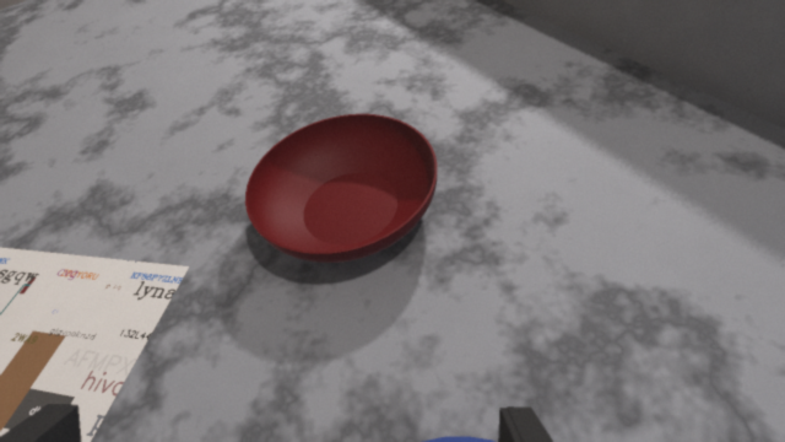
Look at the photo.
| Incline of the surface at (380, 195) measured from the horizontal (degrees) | 0 |
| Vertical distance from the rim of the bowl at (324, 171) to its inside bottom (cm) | 3.0 |
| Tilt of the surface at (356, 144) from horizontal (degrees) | 41 |
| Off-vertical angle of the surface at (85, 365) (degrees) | 90 |
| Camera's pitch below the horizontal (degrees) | 49 |
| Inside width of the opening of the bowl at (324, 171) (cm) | 12.0 |
